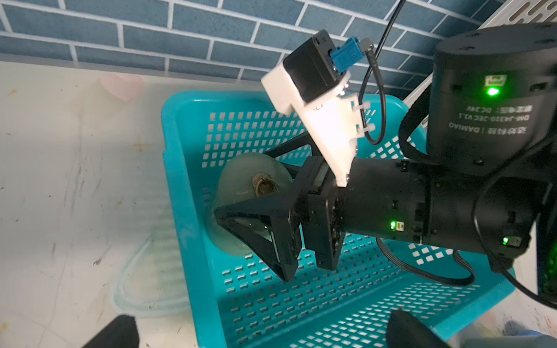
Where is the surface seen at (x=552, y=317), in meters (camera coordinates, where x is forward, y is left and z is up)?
(0.475, -0.454, -0.222)

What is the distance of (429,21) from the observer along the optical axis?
19.02 inches

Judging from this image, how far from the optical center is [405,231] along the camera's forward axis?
17.0 cm

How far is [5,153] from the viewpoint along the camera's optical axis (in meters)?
0.26

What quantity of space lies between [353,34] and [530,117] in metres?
0.40

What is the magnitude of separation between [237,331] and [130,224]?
15.4 centimetres

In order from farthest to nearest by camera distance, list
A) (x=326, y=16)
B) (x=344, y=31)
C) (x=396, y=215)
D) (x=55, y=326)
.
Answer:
1. (x=344, y=31)
2. (x=326, y=16)
3. (x=55, y=326)
4. (x=396, y=215)

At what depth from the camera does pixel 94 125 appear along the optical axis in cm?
30.9

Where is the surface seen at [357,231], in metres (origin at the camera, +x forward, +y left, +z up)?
(0.188, -0.054, -0.038)

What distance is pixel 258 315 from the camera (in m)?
0.28

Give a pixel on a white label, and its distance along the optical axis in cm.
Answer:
(494, 120), 12.3 cm

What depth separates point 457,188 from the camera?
0.509ft

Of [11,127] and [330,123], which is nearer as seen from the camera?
[330,123]

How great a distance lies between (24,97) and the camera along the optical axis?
11.43 inches

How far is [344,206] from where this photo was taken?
0.19m

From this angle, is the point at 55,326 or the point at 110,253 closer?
the point at 55,326

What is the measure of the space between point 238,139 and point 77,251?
195mm

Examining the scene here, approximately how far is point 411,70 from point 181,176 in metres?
0.57
